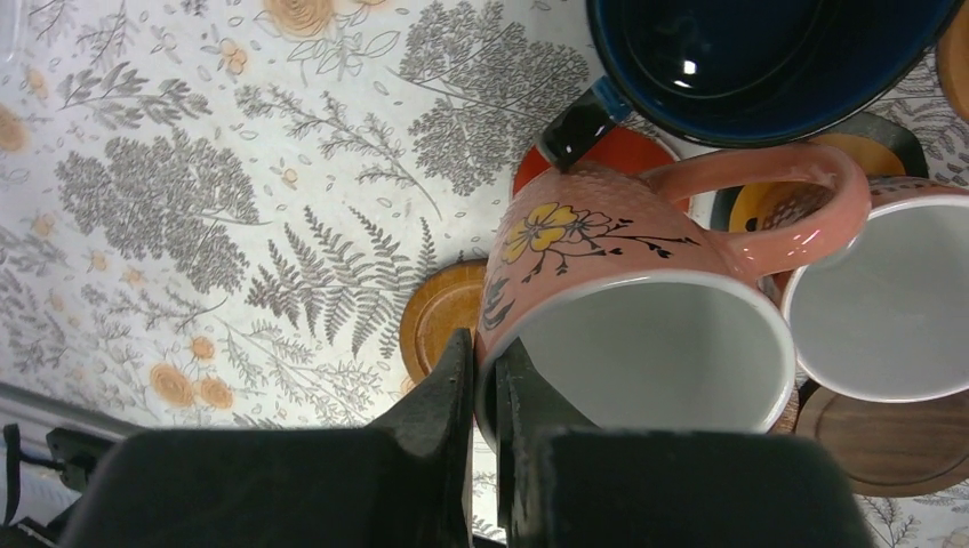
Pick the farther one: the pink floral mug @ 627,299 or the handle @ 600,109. I think the pink floral mug.
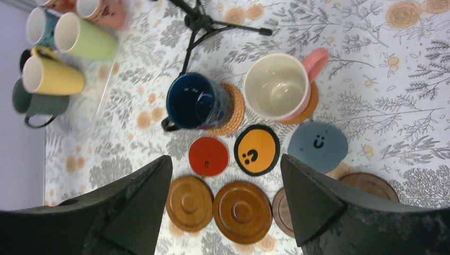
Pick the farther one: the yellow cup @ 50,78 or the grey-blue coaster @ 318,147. I think the yellow cup.
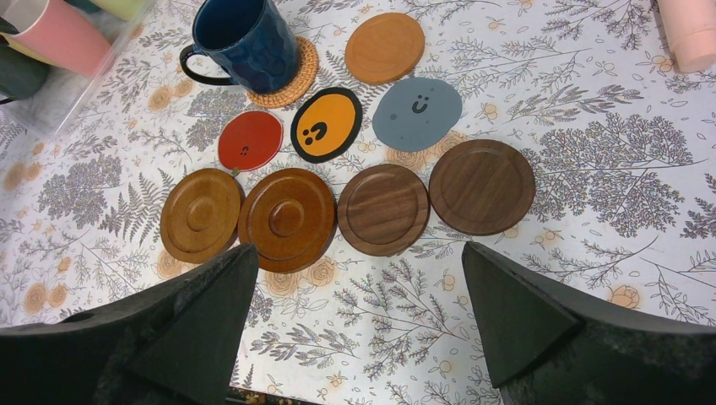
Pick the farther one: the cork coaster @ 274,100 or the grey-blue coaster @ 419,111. I think the cork coaster.
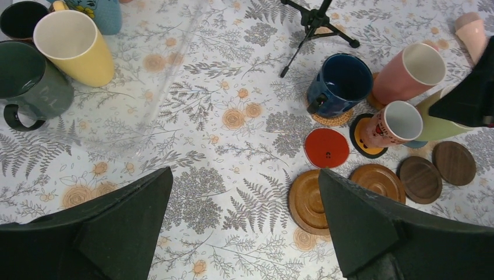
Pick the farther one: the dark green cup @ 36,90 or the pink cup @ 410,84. I think the pink cup.
